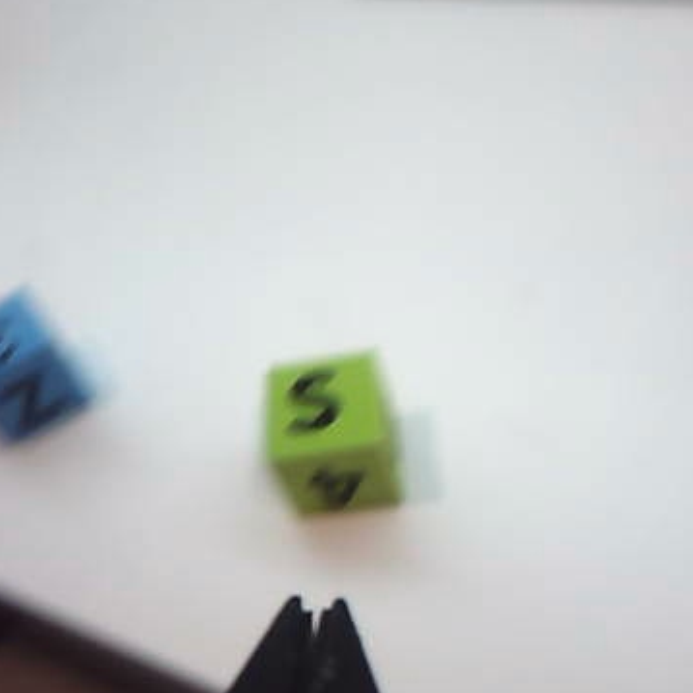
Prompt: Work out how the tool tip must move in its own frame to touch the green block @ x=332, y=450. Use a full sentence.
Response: In the end effector's own frame, reaching the green block @ x=332, y=450 takes a move of 2.4 centimeters left, 16.3 centimeters down and 21.3 centimeters forward.

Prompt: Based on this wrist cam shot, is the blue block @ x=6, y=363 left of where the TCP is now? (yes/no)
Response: yes

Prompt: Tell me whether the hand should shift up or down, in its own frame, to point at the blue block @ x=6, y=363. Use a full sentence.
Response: For pointing at the blue block @ x=6, y=363, the required vertical shift in the tool frame is down.

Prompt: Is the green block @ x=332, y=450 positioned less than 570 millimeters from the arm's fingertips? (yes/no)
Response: yes

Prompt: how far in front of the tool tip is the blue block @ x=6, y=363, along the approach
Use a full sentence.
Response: In the gripper's forward direction, the gap from the tips to the blue block @ x=6, y=363 measures 28.4 centimeters.

